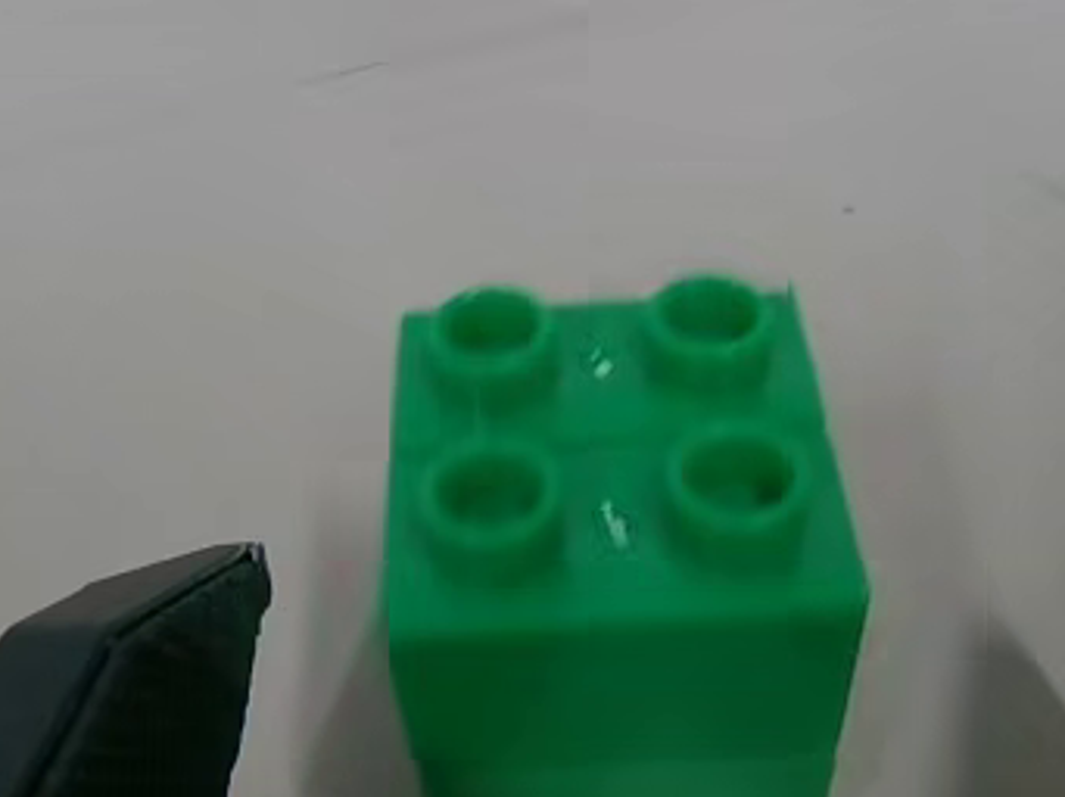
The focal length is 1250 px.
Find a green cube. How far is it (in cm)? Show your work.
Location: (627, 586)
Opposite edges: (383, 591), (859, 565)
Size in pixels = √((859 - 383)² + (591 - 565)²) = 477 px
Physical size ≈ 3.4 cm
Distance from the camera = focal length × physical size / size in pixels = 1250 × 3.4 / 477 = 8.9 cm
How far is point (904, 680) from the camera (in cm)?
12.8
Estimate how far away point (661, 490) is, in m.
0.094
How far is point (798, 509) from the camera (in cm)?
8.9
